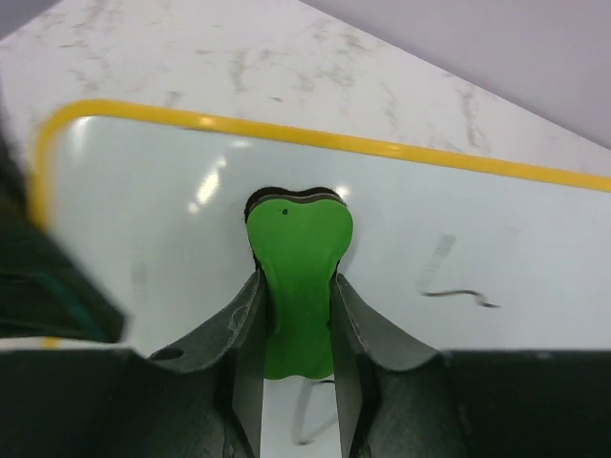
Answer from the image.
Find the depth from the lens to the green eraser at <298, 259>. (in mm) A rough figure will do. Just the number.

132

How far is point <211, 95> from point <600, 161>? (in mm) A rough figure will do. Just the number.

469

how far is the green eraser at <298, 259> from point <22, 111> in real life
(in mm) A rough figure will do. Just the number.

388

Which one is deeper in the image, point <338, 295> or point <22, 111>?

point <22, 111>

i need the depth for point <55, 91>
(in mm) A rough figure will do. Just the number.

384

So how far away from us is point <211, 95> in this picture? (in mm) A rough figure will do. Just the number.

409

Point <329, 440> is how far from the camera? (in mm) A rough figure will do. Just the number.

198

